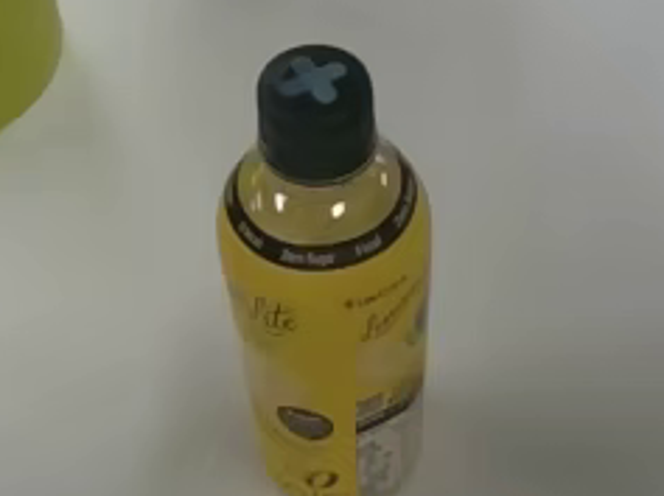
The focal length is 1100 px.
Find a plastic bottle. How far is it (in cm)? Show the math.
Position in the image: (329, 287)
Edges: (225, 281), (430, 281)
Apparent span = 430 − 225 = 205 px
Physical span ≈ 6.0 cm
Distance = focal length × physical span ÷ apparent span = 1100 × 6.0 ÷ 205 = 32.2 cm
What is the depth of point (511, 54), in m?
0.587
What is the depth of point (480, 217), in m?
0.522
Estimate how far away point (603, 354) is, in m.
0.481
